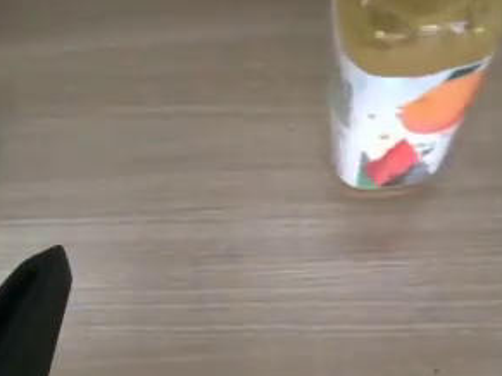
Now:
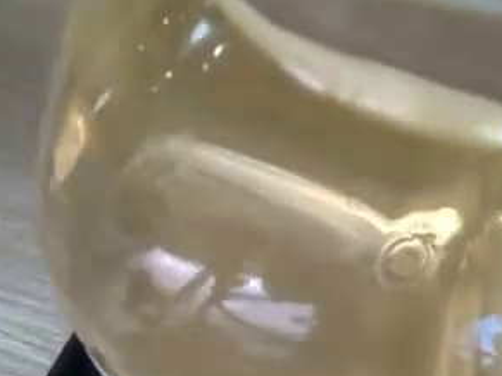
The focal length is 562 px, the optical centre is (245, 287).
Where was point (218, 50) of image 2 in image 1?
out of view
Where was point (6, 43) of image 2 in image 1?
out of view
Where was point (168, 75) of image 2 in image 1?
out of view
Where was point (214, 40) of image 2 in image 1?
out of view
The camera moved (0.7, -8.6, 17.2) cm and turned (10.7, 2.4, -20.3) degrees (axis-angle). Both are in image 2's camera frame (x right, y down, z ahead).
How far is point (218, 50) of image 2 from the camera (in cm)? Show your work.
Same point in image 1: out of view, so can't triangulate
Depth by eye ≈ 24.7 cm
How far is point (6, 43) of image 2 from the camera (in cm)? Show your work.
Same point in image 1: out of view, so can't triangulate
Depth by eye ≈ 28.4 cm
